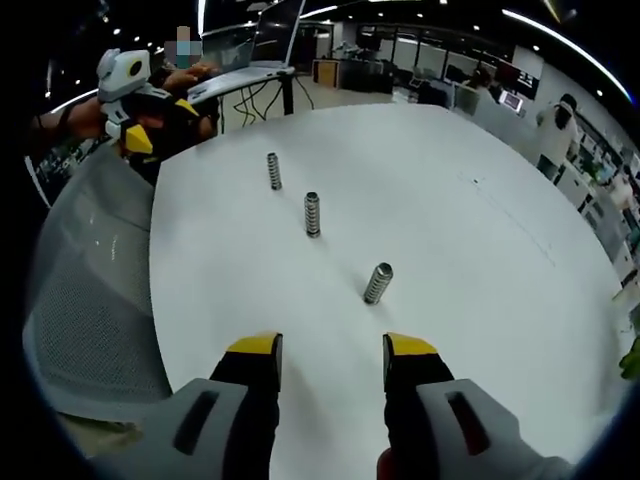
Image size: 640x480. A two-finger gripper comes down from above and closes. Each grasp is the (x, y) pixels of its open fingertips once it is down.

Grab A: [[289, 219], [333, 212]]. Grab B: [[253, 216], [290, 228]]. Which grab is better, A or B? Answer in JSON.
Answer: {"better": "A", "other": "misses"}

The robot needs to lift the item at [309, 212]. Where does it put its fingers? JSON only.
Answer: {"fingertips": [[296, 218], [328, 216]]}

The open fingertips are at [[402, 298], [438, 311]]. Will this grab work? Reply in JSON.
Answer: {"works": false, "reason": "misses"}

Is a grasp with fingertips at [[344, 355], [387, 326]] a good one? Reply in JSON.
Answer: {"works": false, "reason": "misses"}

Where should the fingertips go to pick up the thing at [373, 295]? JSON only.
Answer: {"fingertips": [[358, 278], [396, 296]]}

